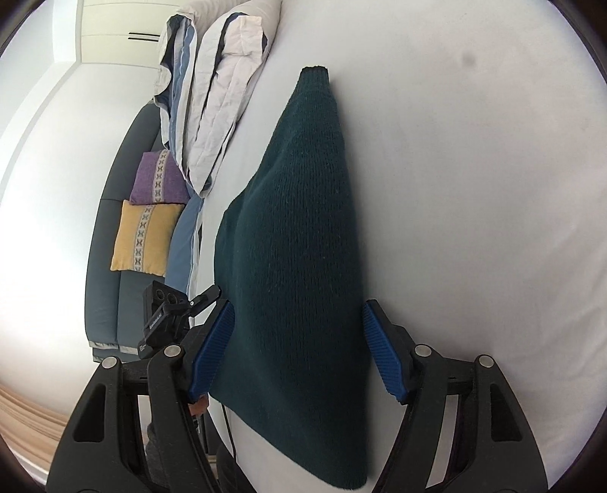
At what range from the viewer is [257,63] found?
0.45 metres

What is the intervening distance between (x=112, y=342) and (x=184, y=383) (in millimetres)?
1835

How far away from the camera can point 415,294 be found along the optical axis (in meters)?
0.11

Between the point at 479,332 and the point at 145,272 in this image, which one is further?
the point at 145,272

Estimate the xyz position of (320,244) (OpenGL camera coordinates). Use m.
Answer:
(0.012, 0.003, -0.125)

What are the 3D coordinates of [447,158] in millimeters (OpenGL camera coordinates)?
(75, 45, -94)

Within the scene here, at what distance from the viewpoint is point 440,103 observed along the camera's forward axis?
0.307 ft

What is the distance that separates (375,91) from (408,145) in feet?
0.21

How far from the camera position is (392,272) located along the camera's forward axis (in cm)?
12.2

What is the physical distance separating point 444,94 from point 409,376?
0.452 feet

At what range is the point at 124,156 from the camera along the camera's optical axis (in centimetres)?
148.7

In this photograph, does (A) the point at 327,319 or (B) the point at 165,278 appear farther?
(B) the point at 165,278

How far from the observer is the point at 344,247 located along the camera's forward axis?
4.99 inches

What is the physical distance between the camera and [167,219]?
1.34 metres

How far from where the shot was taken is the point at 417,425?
43 millimetres

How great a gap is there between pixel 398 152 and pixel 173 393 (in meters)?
0.16

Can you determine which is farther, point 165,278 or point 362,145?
point 165,278

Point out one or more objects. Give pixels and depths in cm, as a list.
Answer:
- white bed sheet (474, 209): 8.2 cm
- dark green knitted wool garment (300, 243): 12.6 cm
